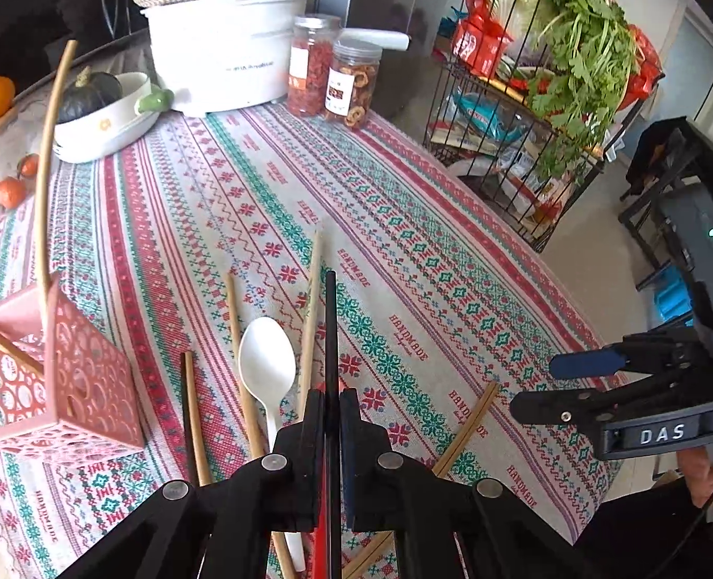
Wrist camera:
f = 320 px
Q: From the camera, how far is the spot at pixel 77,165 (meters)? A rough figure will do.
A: Somewhere near 0.28 meters.
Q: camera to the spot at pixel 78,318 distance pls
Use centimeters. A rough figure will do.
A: Somewhere near 12 centimeters.
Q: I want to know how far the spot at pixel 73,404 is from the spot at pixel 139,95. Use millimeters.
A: Best guess: 375 millimeters.
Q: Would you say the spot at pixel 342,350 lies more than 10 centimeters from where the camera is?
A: Yes
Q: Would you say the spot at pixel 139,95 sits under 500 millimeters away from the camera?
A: Yes
